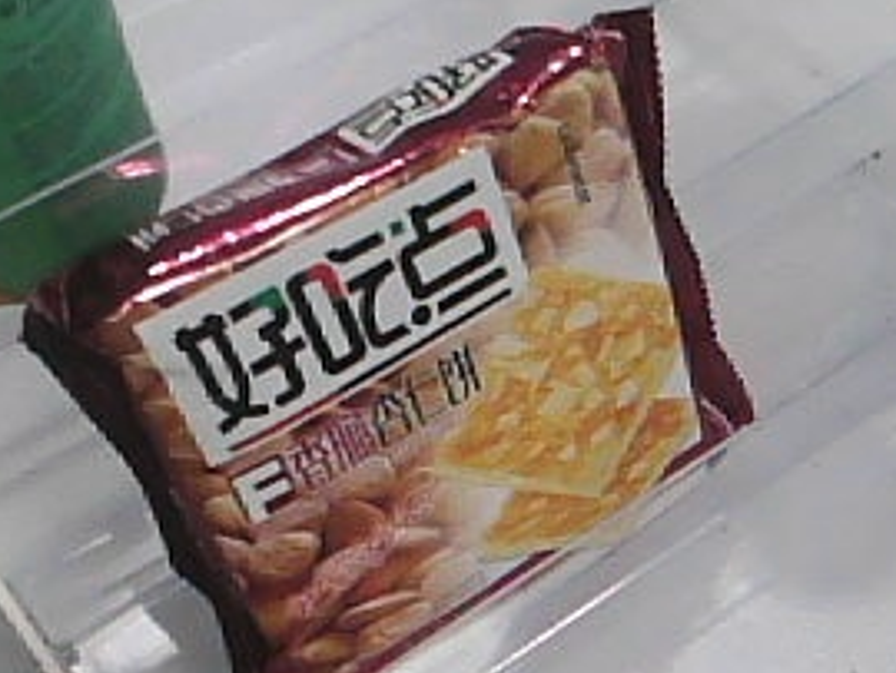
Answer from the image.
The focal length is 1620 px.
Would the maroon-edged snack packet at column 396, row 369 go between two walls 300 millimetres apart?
yes
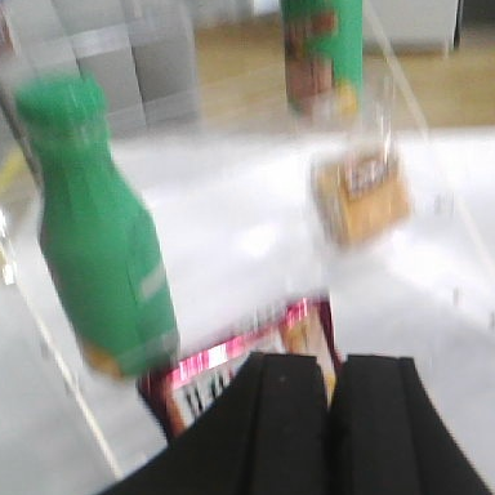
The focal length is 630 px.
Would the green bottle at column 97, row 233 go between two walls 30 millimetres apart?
no
